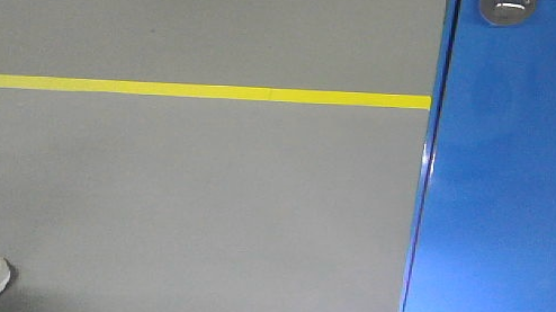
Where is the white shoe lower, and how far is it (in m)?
(2, 272), 1.316 m
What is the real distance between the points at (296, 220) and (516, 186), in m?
0.81
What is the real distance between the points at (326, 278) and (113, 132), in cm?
83.2
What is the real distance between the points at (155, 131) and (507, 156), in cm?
125.4
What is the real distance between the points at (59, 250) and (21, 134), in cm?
44.8
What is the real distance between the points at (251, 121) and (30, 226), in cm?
65.5
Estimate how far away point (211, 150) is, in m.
1.61
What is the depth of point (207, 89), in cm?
177.5
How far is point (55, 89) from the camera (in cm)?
179.3
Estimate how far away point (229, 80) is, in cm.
180.0
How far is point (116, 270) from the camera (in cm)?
139.2
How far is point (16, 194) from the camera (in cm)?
154.7
